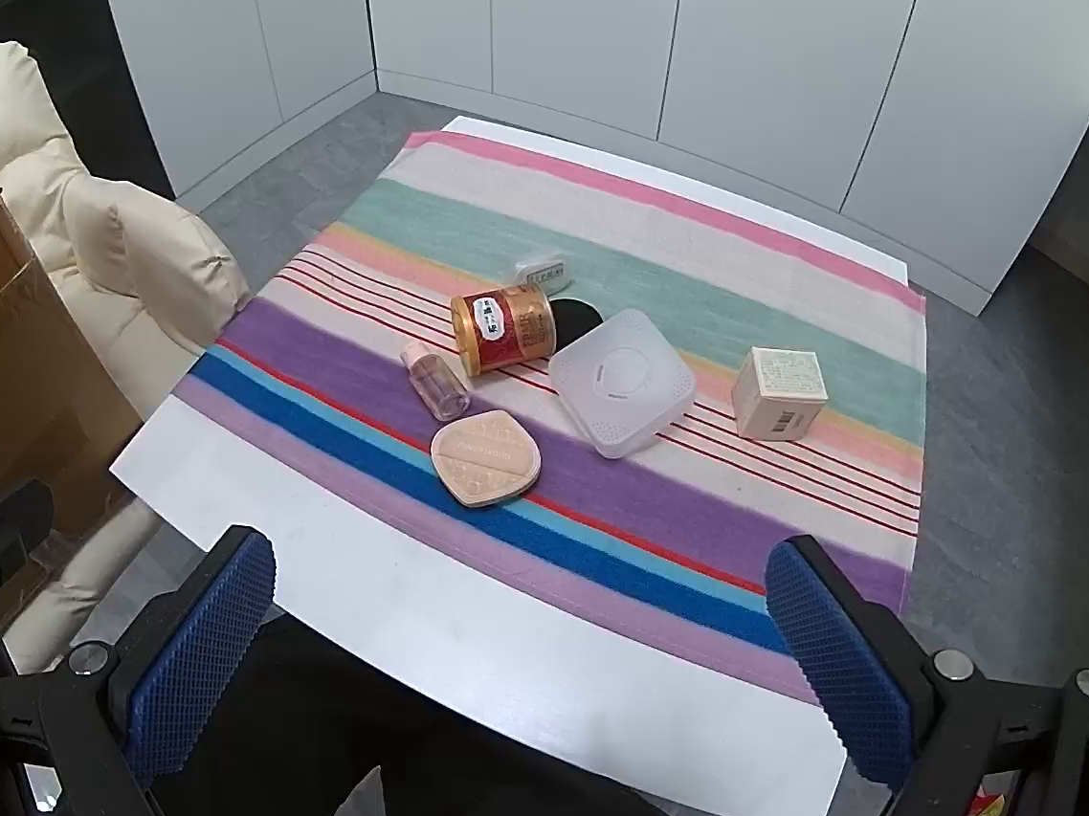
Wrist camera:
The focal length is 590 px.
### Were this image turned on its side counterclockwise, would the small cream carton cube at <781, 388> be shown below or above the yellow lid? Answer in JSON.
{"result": "above"}

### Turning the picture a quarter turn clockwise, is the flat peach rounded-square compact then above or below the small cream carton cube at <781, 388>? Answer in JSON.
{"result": "above"}

